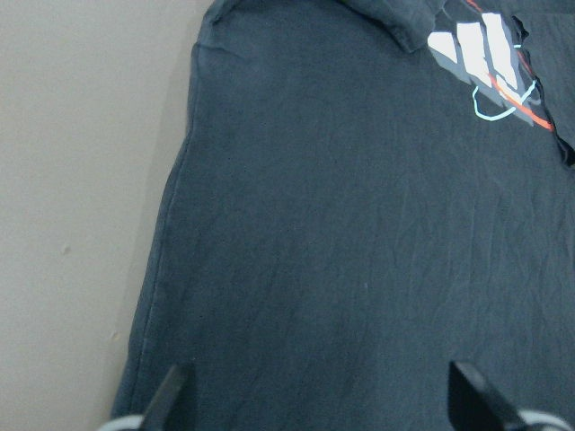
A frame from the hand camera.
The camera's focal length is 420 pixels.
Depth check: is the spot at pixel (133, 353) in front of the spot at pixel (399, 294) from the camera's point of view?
yes

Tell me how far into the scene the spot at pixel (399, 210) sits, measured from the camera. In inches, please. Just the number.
13.5

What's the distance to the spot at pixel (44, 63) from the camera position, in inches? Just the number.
8.7

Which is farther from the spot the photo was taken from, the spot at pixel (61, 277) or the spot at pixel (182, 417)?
spot at pixel (61, 277)

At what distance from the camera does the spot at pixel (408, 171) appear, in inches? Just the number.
14.0

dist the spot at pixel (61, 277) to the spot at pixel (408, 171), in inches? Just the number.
10.6

